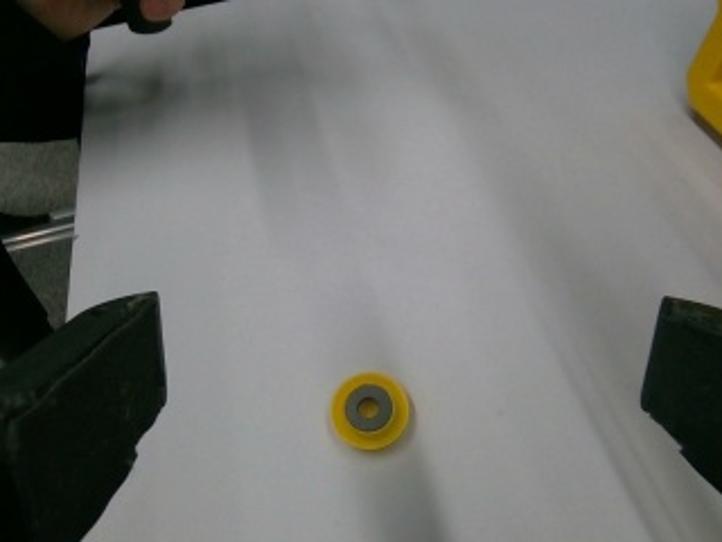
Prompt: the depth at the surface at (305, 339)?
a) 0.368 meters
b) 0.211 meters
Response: b

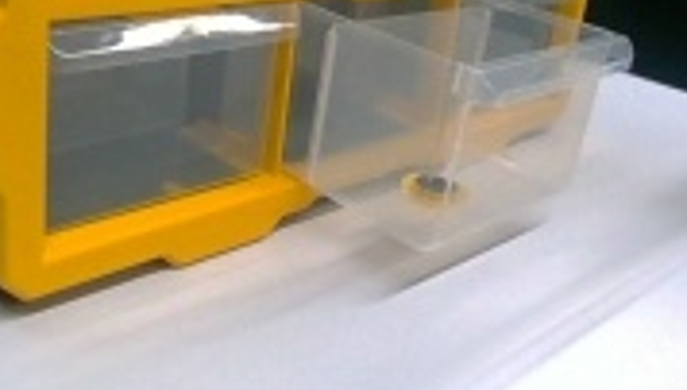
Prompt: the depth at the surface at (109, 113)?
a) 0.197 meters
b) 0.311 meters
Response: b

